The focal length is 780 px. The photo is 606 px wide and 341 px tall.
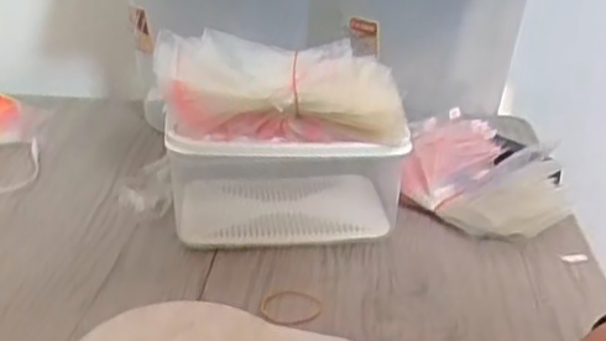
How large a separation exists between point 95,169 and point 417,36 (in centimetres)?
33.2

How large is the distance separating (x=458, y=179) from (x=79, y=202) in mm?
333

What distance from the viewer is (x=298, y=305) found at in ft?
1.812

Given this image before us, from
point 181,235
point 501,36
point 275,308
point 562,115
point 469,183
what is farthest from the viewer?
point 562,115

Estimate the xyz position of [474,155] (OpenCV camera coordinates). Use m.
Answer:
(0.152, -0.013, 0.701)

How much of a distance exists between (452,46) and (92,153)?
379mm

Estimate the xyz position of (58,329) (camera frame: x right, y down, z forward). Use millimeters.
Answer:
(-167, 109, 519)

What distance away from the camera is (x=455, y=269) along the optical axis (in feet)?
1.991

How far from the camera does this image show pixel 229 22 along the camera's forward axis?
816mm

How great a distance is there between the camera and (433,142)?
688 millimetres

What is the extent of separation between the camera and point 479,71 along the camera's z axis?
0.868 meters

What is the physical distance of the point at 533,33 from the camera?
2.744ft

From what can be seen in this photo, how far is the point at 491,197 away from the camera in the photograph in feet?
2.067

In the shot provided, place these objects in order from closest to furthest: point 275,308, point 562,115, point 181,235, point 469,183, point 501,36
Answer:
1. point 275,308
2. point 181,235
3. point 469,183
4. point 501,36
5. point 562,115

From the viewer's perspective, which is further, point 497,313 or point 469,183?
point 469,183

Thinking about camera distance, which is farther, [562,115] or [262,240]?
[562,115]

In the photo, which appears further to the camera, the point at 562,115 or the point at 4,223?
the point at 562,115

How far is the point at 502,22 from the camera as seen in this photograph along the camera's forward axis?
0.813 meters

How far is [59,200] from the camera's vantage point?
0.675 meters

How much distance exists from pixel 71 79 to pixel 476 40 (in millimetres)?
481

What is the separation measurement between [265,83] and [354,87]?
0.079 meters

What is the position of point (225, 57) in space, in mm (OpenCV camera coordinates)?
(-55, -80, 552)

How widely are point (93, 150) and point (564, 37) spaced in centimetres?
51.8
